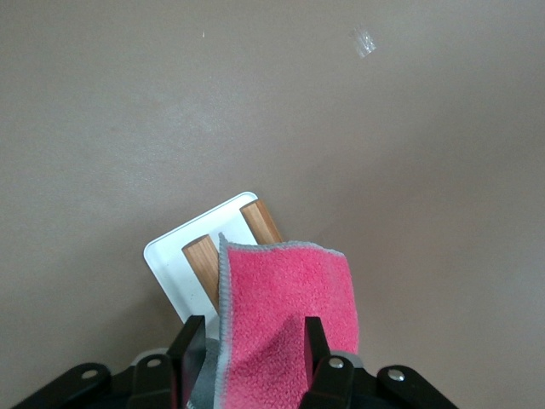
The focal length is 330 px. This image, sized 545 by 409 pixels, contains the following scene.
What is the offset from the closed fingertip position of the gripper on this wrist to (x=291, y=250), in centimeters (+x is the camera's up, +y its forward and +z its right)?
(3.8, 2.3, 2.0)

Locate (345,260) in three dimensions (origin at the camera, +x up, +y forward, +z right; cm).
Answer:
(-3.7, 23.4, 5.0)

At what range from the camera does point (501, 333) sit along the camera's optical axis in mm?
408

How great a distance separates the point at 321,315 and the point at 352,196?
0.567ft

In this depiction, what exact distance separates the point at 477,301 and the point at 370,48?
12.46 inches

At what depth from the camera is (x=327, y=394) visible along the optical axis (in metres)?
0.093

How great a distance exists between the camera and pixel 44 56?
24.2cm

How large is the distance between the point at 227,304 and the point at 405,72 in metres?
0.324

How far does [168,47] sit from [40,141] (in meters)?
0.123

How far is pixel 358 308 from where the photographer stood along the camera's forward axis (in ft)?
1.100

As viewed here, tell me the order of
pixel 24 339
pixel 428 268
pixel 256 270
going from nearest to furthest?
1. pixel 256 270
2. pixel 24 339
3. pixel 428 268

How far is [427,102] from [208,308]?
317mm

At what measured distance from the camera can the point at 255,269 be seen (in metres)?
0.167

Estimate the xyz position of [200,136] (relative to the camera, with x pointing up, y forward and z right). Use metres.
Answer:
(0.061, 0.281, -0.064)

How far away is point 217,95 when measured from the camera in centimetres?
28.6

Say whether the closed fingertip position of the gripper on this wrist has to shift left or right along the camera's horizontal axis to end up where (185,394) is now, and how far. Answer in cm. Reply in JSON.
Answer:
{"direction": "left", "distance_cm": 2.5}

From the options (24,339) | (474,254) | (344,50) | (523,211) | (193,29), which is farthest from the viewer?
(523,211)

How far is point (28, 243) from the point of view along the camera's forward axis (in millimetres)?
239

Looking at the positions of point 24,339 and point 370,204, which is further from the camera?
point 370,204

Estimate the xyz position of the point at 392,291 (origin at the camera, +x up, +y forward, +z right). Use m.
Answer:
(-0.089, 0.350, 0.125)

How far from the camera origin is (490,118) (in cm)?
40.0

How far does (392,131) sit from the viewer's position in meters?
0.350

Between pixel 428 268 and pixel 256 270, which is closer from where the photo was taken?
pixel 256 270

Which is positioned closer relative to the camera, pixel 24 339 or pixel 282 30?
pixel 24 339

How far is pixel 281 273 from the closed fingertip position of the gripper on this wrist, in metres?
0.033

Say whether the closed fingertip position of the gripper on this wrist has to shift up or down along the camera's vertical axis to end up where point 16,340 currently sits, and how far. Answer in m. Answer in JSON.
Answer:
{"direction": "down", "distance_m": 0.033}
